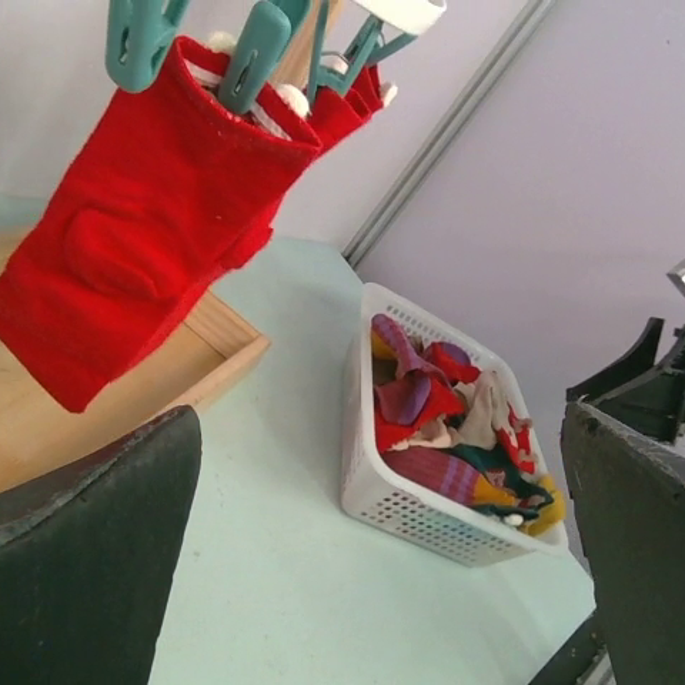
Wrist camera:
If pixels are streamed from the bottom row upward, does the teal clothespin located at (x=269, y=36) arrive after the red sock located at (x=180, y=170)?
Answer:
Yes.
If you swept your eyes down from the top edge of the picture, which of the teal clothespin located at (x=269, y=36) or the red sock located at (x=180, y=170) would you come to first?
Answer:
The teal clothespin.
